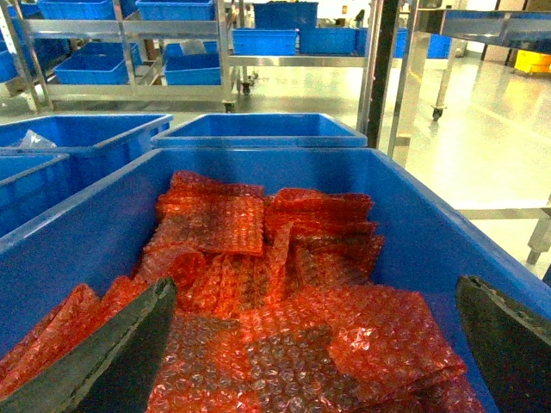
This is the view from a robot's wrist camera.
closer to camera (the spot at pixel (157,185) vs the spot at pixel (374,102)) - the spot at pixel (157,185)
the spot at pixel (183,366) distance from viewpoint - 22.6 cm
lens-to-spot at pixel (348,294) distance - 28.4 cm
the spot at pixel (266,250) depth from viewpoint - 39.7 cm
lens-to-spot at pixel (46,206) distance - 46.0 cm
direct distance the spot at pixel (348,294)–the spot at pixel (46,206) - 41.7 cm
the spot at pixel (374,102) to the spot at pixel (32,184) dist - 65.8 cm
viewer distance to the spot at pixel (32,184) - 43.0 cm
